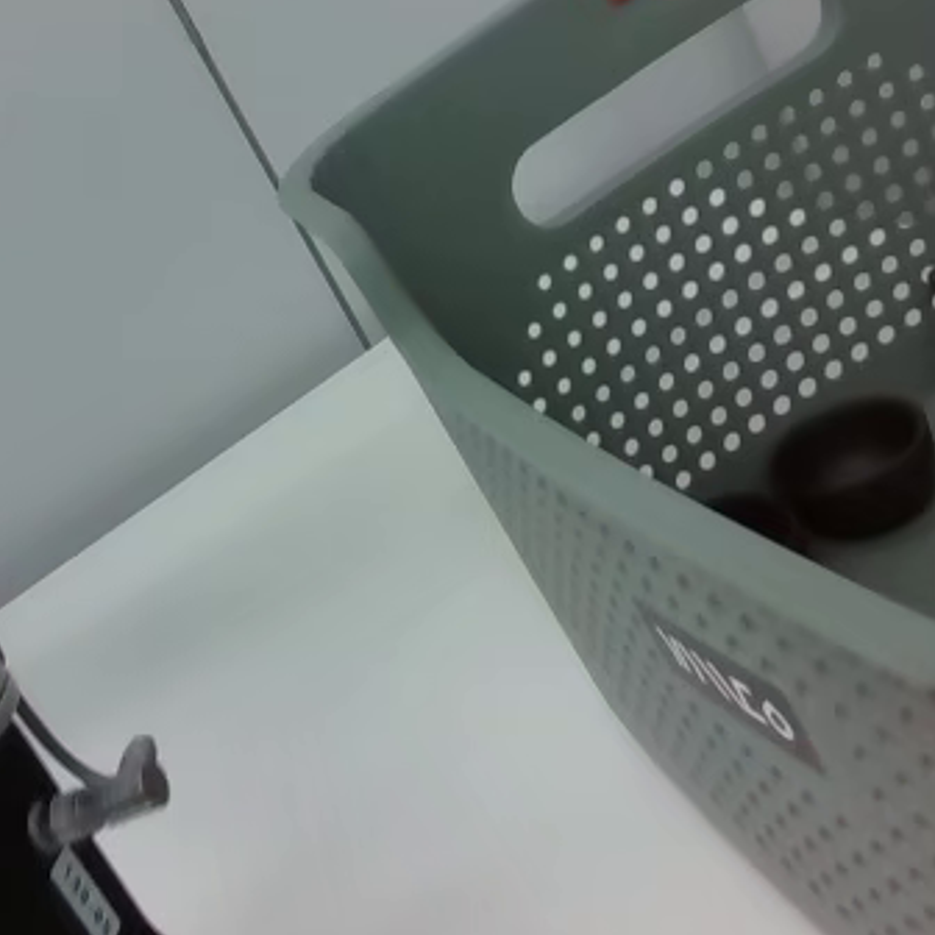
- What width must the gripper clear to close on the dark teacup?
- About 48 mm
